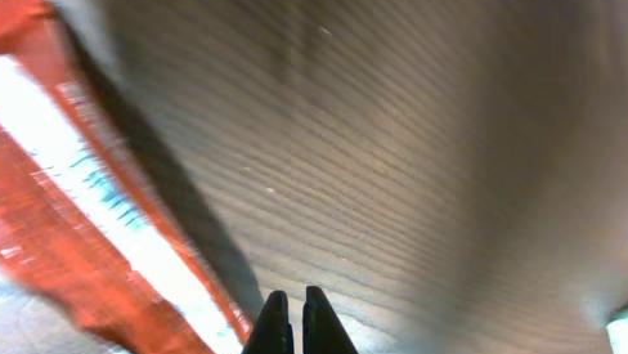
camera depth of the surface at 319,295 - 8.8 cm
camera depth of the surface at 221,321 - 17.8 cm
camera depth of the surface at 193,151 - 13.2 cm
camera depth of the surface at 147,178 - 13.0 cm
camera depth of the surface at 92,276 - 13.8 cm
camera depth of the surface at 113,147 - 12.0 cm
